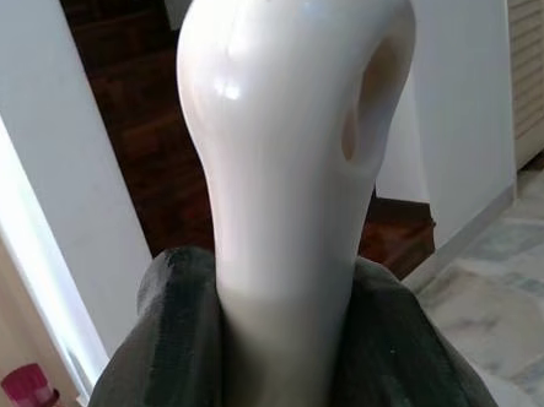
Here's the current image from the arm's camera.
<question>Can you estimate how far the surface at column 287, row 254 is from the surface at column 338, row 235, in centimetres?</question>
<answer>0.7cm</answer>
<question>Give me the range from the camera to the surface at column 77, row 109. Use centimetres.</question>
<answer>79.0cm</answer>
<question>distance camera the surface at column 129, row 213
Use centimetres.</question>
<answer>85.5cm</answer>
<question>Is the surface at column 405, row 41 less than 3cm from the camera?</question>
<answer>No</answer>
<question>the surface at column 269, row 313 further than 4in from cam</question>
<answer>No</answer>
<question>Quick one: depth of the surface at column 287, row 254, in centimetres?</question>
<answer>6.5cm</answer>
